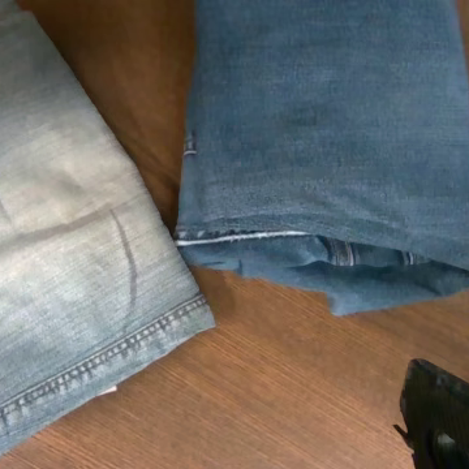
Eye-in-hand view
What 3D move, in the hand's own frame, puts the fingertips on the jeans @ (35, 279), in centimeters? left 9.6 cm; down 5.9 cm; forward 13.9 cm
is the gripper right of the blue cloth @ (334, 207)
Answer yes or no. no
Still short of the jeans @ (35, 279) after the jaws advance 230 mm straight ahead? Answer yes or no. no
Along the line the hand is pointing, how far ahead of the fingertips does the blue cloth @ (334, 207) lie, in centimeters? 15.3 cm
